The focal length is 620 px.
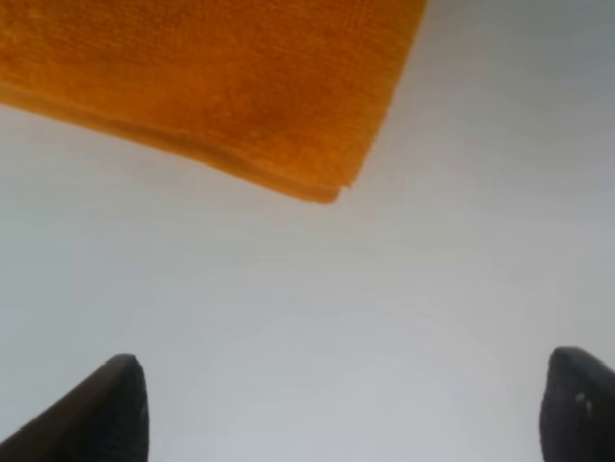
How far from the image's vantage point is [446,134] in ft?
0.546

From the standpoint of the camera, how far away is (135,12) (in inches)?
5.82

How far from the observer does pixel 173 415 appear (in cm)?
20.8

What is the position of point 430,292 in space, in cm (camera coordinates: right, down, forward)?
(3.6, 1.8, 18.1)

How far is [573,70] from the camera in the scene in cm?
15.7

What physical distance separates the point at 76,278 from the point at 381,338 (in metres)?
0.097

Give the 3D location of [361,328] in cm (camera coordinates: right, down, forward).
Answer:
(1.7, 3.0, 18.8)

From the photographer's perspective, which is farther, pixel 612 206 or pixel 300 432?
pixel 300 432

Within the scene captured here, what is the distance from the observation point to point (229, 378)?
0.200 metres

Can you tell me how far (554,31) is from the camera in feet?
0.509

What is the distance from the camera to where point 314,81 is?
14.7 cm

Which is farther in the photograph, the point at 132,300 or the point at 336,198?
the point at 132,300

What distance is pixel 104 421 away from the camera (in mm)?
92

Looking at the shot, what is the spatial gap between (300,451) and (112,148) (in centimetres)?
11.3

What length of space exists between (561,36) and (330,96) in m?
0.061

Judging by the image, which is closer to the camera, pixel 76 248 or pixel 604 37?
pixel 604 37

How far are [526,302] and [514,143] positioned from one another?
46 mm

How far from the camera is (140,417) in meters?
0.107

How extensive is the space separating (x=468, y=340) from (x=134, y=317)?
10.4cm

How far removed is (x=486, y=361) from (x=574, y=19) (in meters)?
0.098

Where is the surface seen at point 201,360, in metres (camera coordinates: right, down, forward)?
(-0.034, 0.042, 0.199)
